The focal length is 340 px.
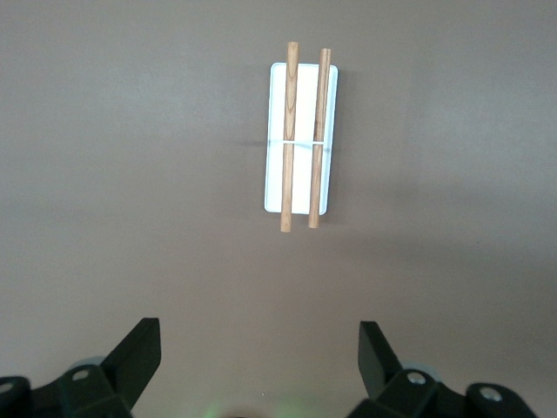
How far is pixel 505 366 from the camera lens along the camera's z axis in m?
0.627

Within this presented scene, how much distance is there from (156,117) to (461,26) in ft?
1.652

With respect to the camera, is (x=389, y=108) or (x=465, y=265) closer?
(x=389, y=108)

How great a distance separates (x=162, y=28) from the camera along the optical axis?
0.531 metres

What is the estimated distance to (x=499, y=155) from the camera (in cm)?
54.9

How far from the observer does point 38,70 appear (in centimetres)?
55.2

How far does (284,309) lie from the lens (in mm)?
622

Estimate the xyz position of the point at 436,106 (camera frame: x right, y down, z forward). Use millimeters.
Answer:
(249, -170, 538)

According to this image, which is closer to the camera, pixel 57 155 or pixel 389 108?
pixel 389 108

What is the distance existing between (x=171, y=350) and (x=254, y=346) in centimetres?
16.3

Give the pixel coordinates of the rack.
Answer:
[300,140]

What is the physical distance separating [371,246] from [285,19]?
1.297ft

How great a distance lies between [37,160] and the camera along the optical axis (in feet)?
1.911

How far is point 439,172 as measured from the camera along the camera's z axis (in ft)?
1.836

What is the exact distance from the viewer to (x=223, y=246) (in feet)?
1.975

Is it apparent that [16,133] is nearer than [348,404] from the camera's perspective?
Yes

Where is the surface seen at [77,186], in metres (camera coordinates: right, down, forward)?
(-0.358, -0.046, 0.590)

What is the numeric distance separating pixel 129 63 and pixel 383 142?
1.424 ft
